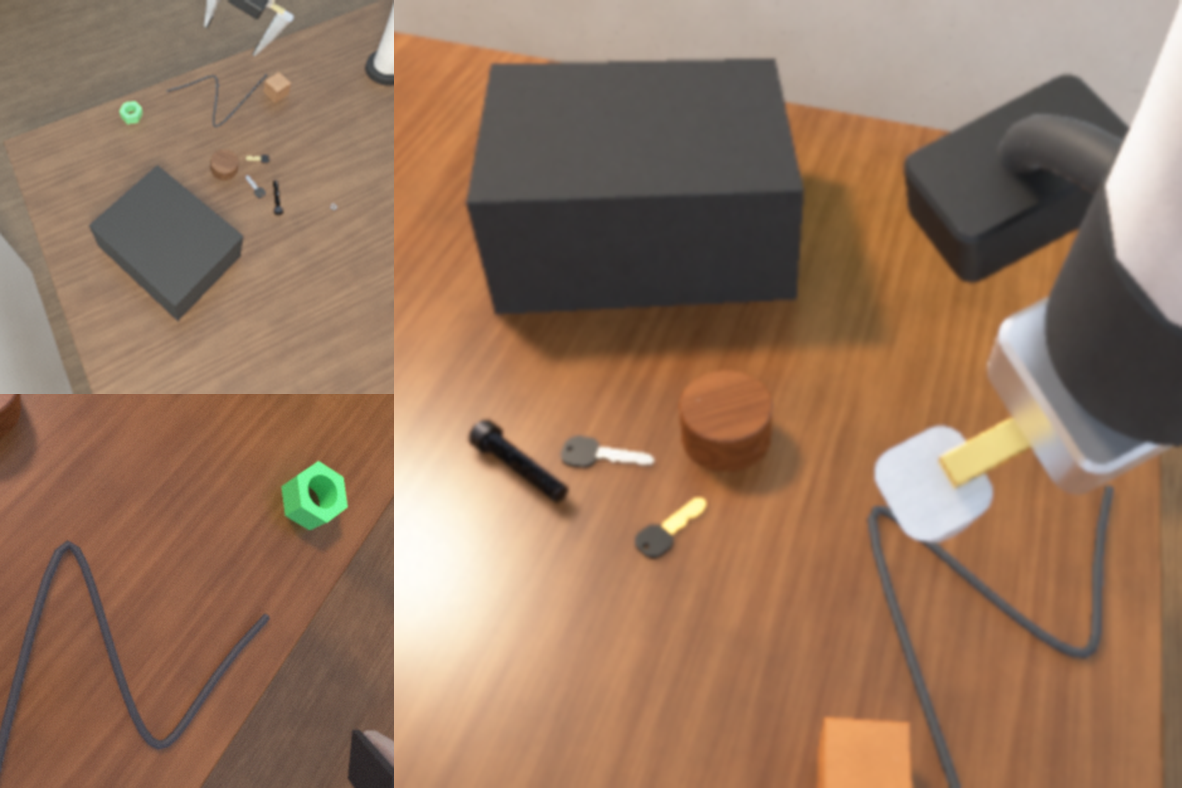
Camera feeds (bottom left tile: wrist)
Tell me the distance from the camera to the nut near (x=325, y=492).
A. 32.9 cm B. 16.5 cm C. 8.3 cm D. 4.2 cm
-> A. 32.9 cm
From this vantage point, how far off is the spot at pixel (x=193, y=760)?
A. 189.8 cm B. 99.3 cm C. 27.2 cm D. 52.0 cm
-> C. 27.2 cm
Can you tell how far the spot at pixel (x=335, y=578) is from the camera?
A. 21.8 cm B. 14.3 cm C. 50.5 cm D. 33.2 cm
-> D. 33.2 cm
